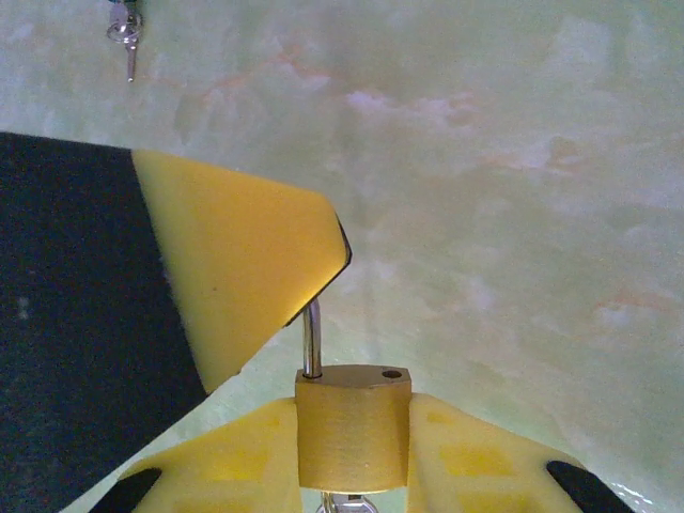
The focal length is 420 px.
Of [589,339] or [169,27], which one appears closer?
[589,339]

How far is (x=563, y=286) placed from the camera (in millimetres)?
105

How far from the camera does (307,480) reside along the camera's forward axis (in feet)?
0.27

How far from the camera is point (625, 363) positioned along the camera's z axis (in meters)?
0.10

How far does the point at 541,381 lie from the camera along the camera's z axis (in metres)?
0.11

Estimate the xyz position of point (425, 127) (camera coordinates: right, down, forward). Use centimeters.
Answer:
(2.4, -3.8, 12.2)

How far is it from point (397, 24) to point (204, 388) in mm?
117

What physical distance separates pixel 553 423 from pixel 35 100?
0.29 m

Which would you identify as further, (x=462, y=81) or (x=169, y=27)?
(x=169, y=27)

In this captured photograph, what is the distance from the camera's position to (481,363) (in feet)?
0.38

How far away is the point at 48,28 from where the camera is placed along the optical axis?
223 millimetres

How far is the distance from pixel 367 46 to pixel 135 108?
4.64 inches

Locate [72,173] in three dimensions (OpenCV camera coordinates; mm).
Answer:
(-35, -11, 53)

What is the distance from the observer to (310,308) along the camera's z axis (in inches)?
3.49

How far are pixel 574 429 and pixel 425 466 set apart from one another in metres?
0.06

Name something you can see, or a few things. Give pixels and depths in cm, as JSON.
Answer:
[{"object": "brass lock", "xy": [353, 429], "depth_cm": 8.0}, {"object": "small key", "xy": [126, 36], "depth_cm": 18.2}]

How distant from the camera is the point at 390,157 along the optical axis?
0.13m

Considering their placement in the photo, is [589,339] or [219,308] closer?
[219,308]
